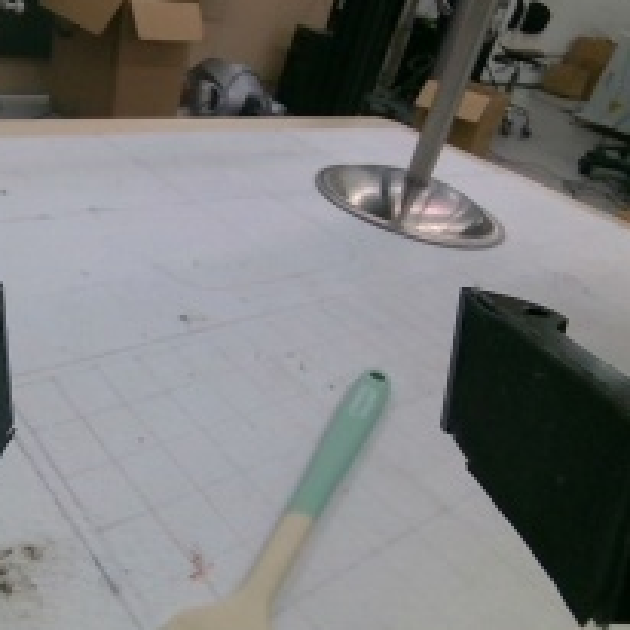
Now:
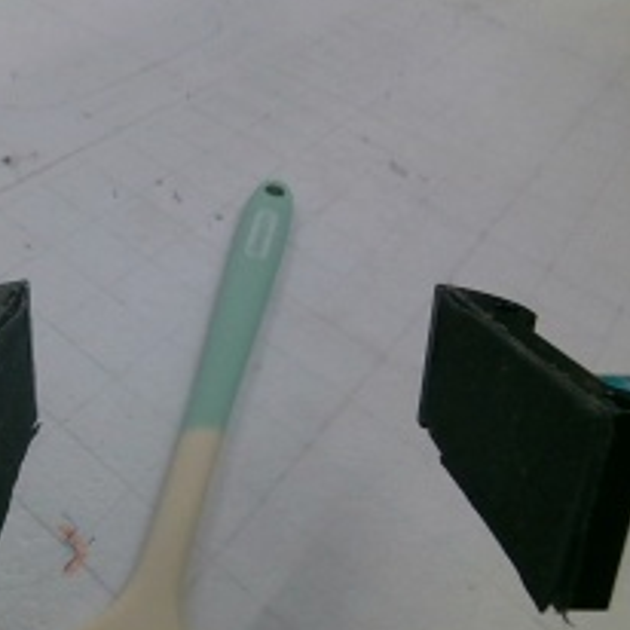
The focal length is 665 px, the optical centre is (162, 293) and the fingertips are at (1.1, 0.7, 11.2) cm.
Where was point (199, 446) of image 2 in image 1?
[296, 524]
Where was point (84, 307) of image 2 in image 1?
[224, 422]
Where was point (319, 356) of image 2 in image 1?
[395, 495]
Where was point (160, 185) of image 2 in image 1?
[291, 356]
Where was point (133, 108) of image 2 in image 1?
[277, 301]
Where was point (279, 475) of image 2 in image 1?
[351, 564]
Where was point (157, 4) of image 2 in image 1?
[306, 234]
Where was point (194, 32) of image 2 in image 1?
[331, 257]
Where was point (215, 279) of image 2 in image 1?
[323, 427]
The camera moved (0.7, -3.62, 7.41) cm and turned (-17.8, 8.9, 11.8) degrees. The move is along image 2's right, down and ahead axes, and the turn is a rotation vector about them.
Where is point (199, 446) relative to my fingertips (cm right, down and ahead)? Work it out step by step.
Same point in image 1: (296, 524)
Lens distortion: small
With the camera's turn undone = (296, 524) rotated by (17.8, -8.9, -11.8) degrees = (207, 288)
Parallax in y = 288 − 446 = -158 px
Pixels from centre = 288 − 293 = -5 px
Depth = (focal length × move down − pixels from centre × move ahead) / parallax = (665 × (-3.62) − (-5) × 7.41) / (-158) = (-2407.3 − (-37.05)) / (-158) = -2370.25 / (-158) = 15.0 cm
Right of the camera = (x − centre x) × depth / focal length = (199 − 162) × 15.0 / 665 = 0.8 cm
Down from the camera = (y − centre y) × depth / focal length = (446 − 293) × 15.0 / 665 = 3.5 cm
Offset = (right, down, depth) − fingertips = (0.8, 3.5, 15.0) − (1.1, 0.7, 11.2) = (-0.3, 2.8, 3.8) cm
Would the fingertips close on that exact spot? no
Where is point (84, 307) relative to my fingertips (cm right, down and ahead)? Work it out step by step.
Same point in image 1: (224, 422)
Lens distortion: small
With the camera's turn undone = (224, 422) rotated by (17.8, -8.9, -11.8) degrees = (124, 210)
Parallax in y = 210 − 307 = -97 px
Pixels from centre = 210 − 293 = -83 px
Depth = (focal length × move down − pixels from centre × move ahead) / parallax = (665 × (-3.62) − (-83) × 7.41) / (-97) = (-2407.3 − (-615.03)) / (-97) = -1792.27 / (-97) = 18.5 cm
Right of the camera = (x − centre x) × depth / focal length = (84 − 162) × 18.5 / 665 = -2.2 cm
Down from the camera = (y − centre y) × depth / focal length = (307 − 293) × 18.5 / 665 = 0.4 cm
Offset = (right, down, depth) − fingertips = (-2.2, 0.4, 18.5) − (1.1, 0.7, 11.2) = (-3.3, -0.3, 7.3) cm
Would the fingertips close on that exact spot? no
